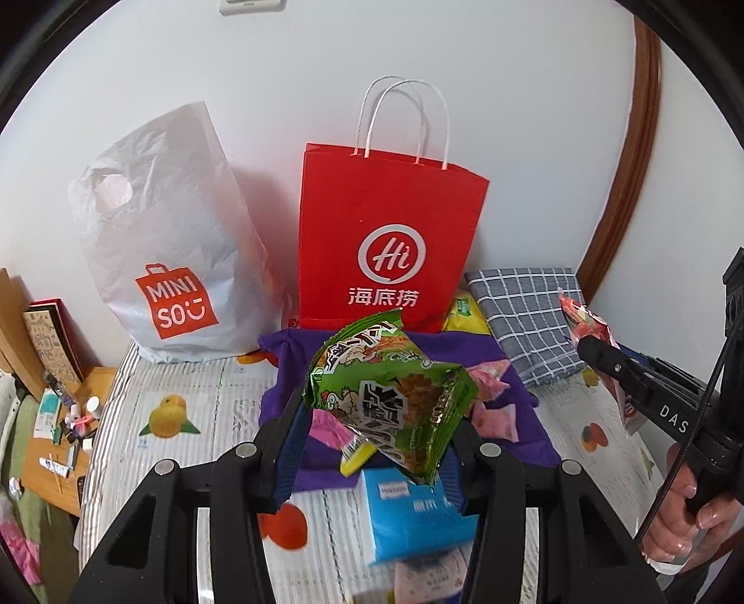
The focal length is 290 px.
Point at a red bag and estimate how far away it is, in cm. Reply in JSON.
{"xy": [388, 225], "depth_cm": 31.7}
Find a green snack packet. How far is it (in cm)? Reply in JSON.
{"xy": [404, 401], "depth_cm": 8.5}
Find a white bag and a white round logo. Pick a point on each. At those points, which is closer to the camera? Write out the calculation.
White bag: pixel (174, 250), depth ≈ 23.4 cm
White round logo: pixel (396, 254), depth ≈ 34.4 cm
Comparison: 23.4 < 34.4
Answer: white bag
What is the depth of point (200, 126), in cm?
18.6
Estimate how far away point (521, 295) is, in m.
0.496
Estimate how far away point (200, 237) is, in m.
0.237
